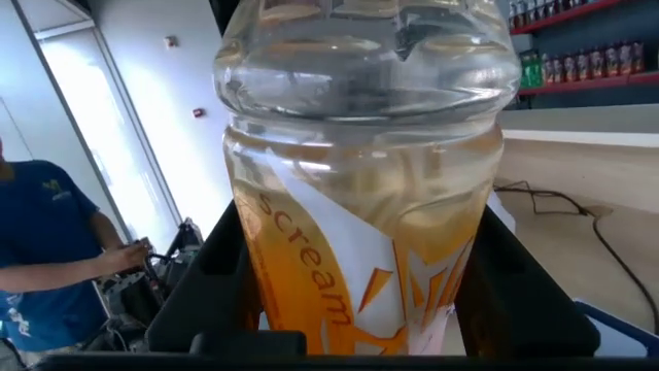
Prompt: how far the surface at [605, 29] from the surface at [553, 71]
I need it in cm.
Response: 28.5 centimetres

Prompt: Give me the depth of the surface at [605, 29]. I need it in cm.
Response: 169.8 centimetres

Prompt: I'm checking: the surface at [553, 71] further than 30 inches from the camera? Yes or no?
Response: Yes

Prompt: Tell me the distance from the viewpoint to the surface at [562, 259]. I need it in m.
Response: 0.488 metres

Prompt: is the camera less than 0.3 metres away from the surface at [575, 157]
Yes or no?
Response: No

